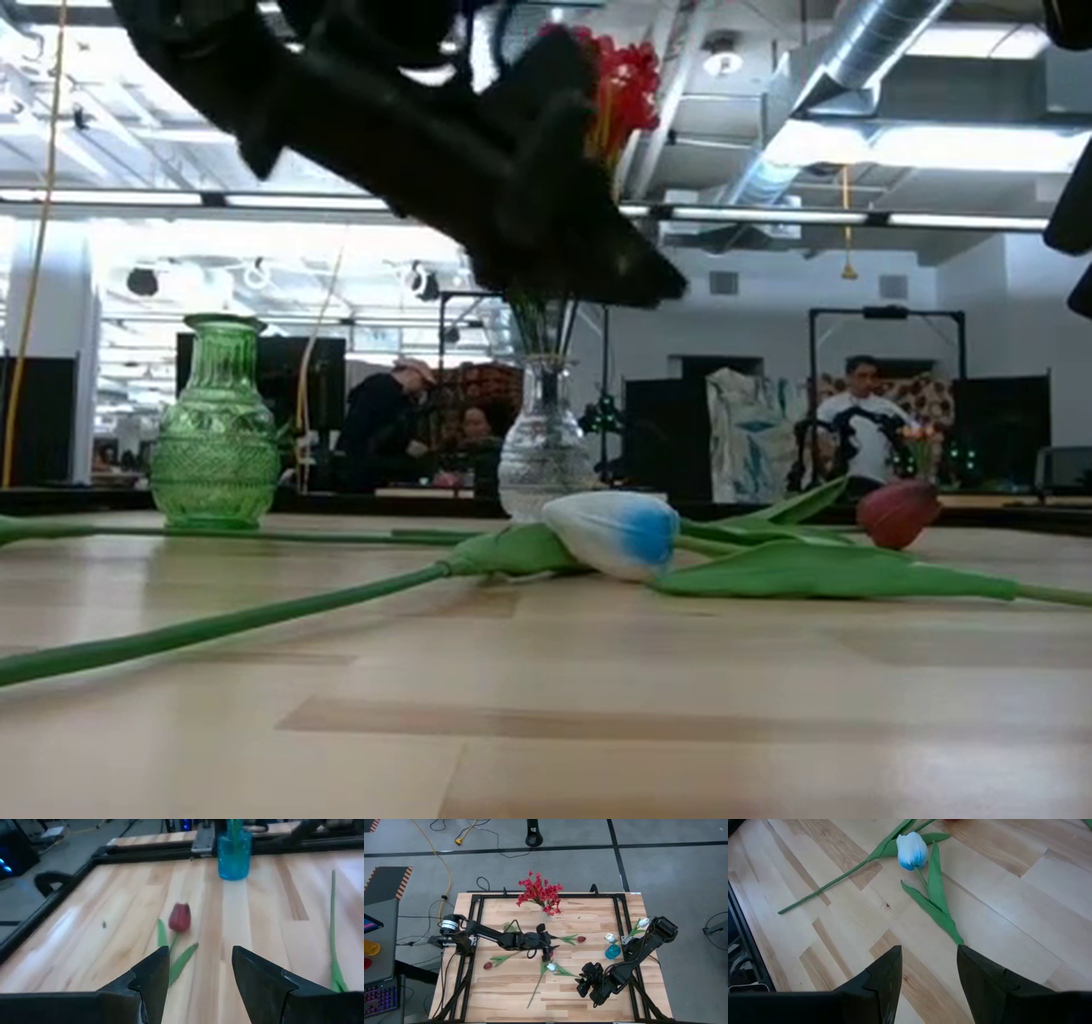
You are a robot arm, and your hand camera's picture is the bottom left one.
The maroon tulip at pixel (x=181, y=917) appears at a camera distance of 27.7 centimeters.
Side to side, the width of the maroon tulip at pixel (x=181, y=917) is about 3.2 centimeters.
